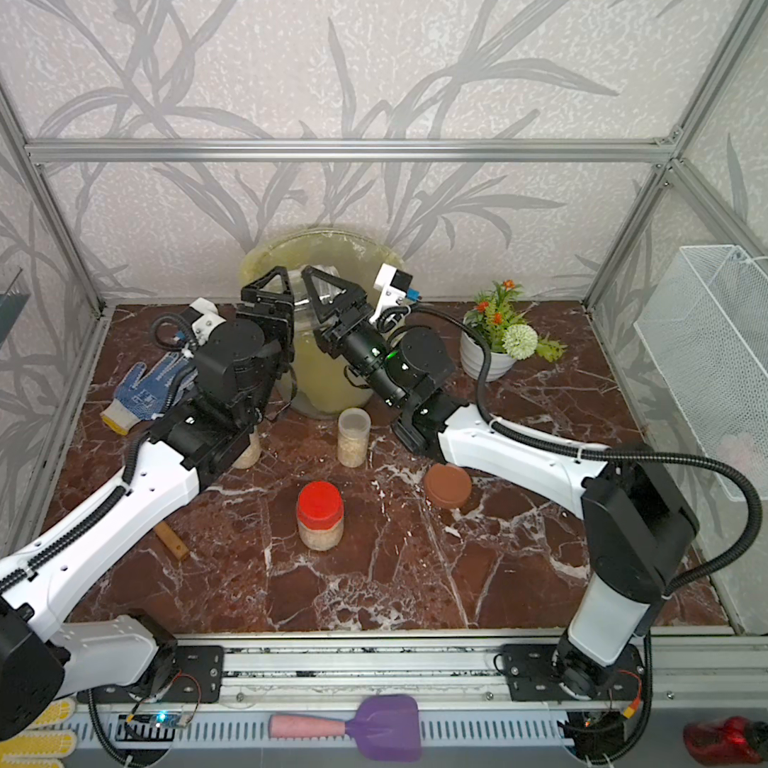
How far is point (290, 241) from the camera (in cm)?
94.8
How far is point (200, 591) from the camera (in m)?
0.832
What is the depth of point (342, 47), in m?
0.848
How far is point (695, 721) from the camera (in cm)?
71.2
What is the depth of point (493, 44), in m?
0.848
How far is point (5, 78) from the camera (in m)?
0.866
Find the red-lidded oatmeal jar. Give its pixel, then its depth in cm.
(319, 507), 78.0 cm
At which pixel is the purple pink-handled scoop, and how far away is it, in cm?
(384, 728), 70.6 cm
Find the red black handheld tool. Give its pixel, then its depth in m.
(735, 735), 0.632 m
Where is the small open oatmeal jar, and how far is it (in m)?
(353, 433), 0.916 m
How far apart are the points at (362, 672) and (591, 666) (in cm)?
31.2
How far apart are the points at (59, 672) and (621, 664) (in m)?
0.753
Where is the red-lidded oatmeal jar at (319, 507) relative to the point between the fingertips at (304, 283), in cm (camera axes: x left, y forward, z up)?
-2.1, 6.7, -32.7
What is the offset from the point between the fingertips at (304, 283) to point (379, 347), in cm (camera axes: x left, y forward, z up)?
-9.8, -4.6, -8.7
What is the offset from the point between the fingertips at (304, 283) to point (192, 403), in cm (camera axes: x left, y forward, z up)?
11.9, -13.5, -15.0
